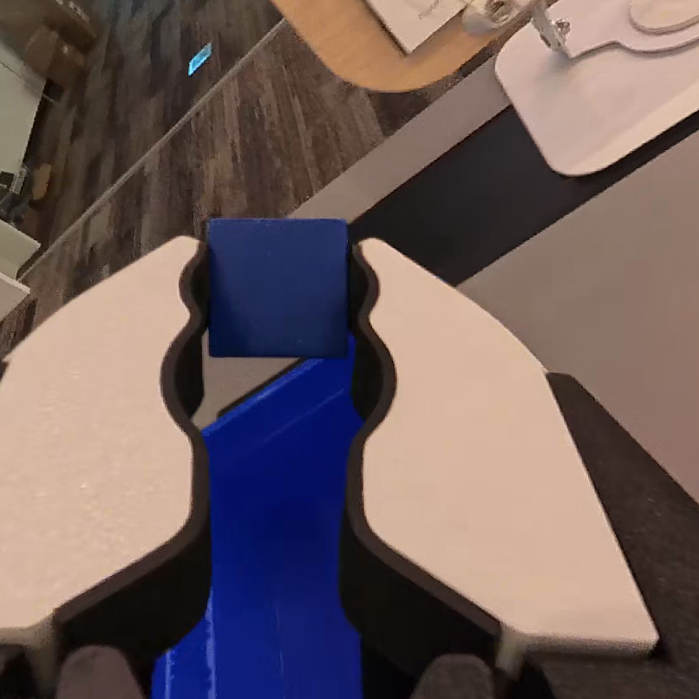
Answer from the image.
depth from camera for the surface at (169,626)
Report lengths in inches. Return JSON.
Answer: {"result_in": 2.9}
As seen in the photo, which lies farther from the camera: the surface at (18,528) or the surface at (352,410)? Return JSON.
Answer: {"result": "surface at (352,410)"}
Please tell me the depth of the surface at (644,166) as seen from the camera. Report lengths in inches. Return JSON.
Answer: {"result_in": 15.6}
